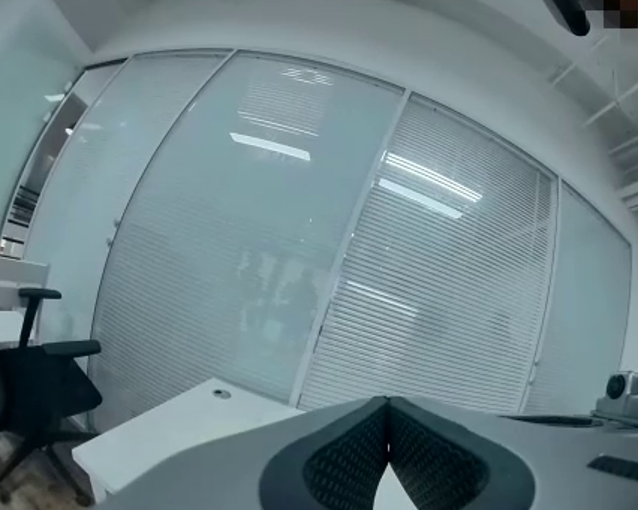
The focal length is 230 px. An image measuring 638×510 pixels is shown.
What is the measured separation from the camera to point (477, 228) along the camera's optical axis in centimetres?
87.2

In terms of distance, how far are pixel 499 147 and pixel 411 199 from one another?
0.71 metres

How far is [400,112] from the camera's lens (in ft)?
3.37

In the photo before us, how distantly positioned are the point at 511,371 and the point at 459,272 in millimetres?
557

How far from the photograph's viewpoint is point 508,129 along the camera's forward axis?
0.99 m

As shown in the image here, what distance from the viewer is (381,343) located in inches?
31.25

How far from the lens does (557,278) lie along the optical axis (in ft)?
2.51

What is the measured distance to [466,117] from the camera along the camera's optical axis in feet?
3.27

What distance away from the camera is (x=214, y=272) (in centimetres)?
90.4

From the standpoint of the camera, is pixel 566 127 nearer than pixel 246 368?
No

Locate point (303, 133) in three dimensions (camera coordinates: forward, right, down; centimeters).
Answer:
(102.0, -9.0, -55.3)

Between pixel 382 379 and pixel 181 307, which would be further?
pixel 181 307

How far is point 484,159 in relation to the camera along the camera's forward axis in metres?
0.96

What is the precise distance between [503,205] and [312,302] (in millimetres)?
1041

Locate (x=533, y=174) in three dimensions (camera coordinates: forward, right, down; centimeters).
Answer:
(92.7, 120.4, -54.1)

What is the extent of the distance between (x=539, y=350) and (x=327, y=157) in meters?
1.38

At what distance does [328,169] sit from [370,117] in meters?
0.37

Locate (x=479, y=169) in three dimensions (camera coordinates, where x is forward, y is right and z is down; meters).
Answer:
(0.944, 0.785, -0.472)

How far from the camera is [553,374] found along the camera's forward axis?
65.1 centimetres

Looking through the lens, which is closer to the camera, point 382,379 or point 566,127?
point 382,379

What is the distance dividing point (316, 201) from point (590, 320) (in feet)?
5.57
